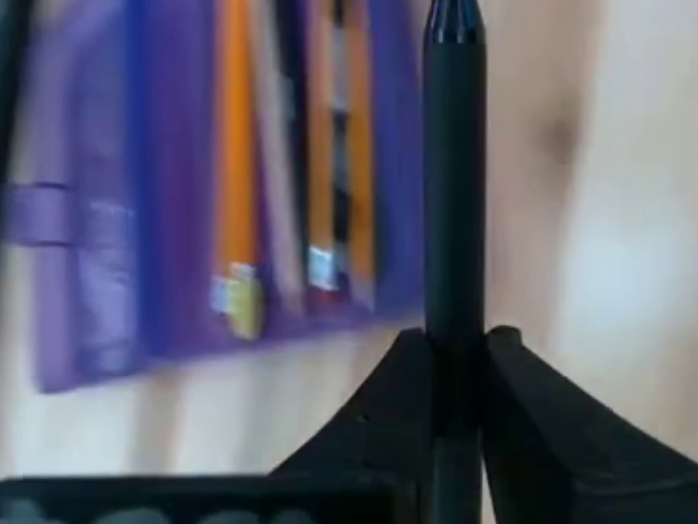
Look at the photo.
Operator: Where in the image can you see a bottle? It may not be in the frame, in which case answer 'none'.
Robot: none
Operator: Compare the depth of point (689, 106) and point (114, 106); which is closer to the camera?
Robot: point (689, 106)
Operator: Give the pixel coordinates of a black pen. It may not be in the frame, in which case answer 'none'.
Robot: (453, 135)
